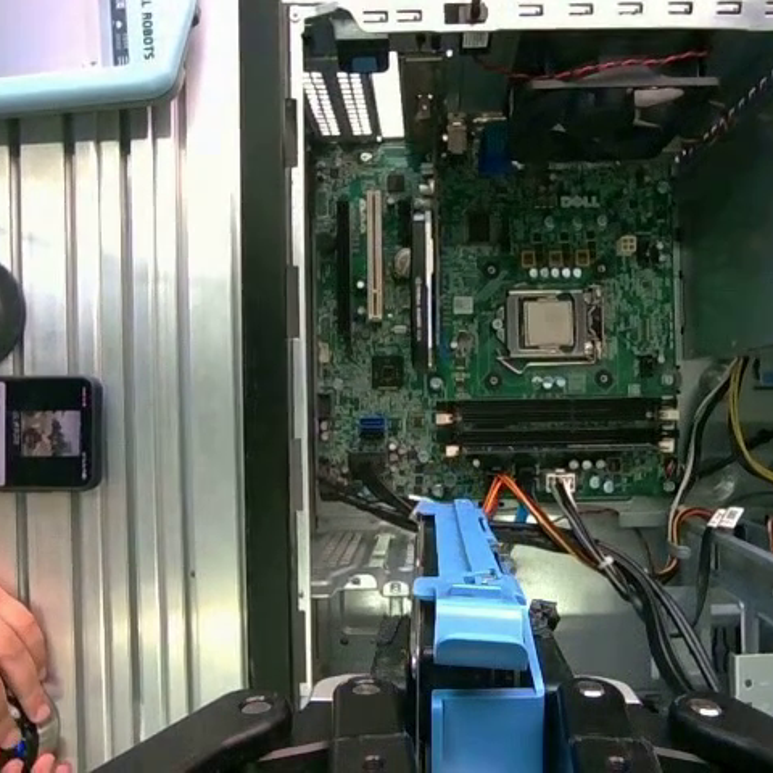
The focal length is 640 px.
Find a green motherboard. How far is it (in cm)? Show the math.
Pixel: (496, 326)
Edge pixels: (492, 473), (495, 176)
Size in the image = √((495 − 492)² + (473 − 176)²) = 297 px
True size ≈ 20.1 cm
Depth = focal length × true size ÷ size in the image = 640 × 20.1 ÷ 297 = 43.3 cm
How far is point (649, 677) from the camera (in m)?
0.45
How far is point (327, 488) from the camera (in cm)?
39.9
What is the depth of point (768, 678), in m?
0.28
